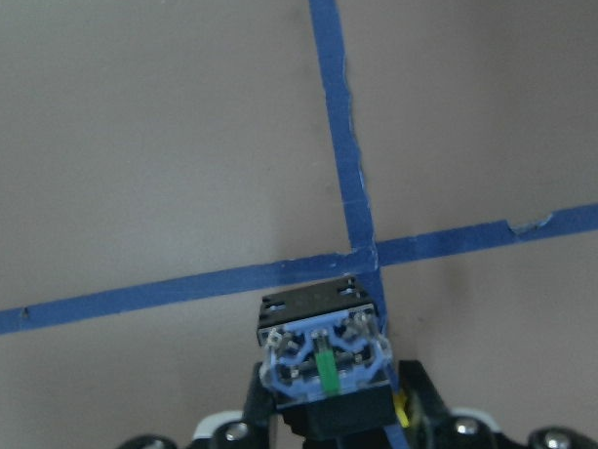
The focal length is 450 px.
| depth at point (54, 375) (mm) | 188 |
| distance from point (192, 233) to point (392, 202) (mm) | 77 |
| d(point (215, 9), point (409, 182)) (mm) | 93 |
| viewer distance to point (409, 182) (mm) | 167 |
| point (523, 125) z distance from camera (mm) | 161 |
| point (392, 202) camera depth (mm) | 168 |
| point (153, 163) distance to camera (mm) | 171 |
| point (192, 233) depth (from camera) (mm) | 174 |
